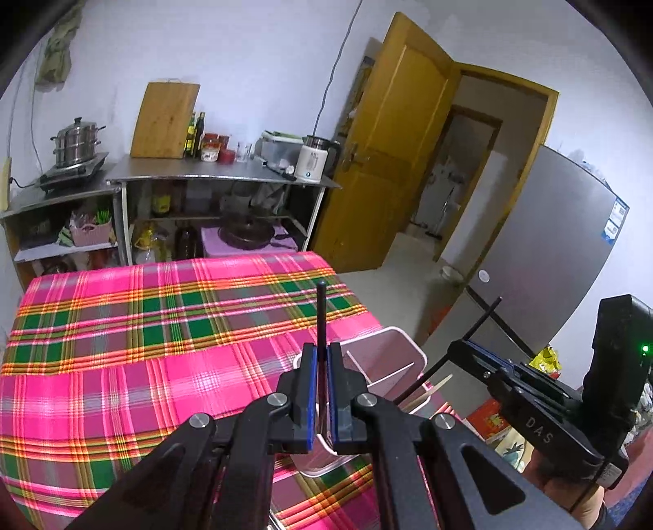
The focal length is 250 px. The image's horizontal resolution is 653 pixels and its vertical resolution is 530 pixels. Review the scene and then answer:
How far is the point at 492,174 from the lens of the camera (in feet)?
6.997

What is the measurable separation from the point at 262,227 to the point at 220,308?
1028mm

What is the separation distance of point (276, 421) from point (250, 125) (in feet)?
5.221

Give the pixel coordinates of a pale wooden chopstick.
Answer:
[433,389]

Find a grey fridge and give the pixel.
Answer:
(551, 253)

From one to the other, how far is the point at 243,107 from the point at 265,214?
0.701 metres

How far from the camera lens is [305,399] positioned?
3.22 inches

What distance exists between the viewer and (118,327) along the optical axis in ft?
0.985

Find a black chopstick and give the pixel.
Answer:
(320, 314)

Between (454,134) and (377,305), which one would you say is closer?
(377,305)

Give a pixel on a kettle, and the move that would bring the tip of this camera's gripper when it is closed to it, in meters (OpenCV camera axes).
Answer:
(312,161), offset (-0.055, -0.654, 1.018)

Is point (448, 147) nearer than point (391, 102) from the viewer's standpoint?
No

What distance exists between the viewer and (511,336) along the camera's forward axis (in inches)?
33.66

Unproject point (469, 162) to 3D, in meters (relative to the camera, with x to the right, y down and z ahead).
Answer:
(1.988, -1.685, 2.715)

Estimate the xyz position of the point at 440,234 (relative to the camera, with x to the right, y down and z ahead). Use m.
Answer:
(1.849, -0.814, 3.638)

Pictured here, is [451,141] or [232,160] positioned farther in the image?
[451,141]

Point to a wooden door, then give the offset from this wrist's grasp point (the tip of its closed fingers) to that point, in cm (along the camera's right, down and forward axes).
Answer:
[388,143], offset (41.3, -94.6, 125.7)

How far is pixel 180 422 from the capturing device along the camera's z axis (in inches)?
9.41

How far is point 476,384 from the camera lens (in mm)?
1047

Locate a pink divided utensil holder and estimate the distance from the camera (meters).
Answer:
[392, 359], 0.302 meters

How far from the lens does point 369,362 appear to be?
30.9 cm

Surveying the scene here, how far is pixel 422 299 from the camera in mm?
2100

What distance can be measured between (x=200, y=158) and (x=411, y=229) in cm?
303.0
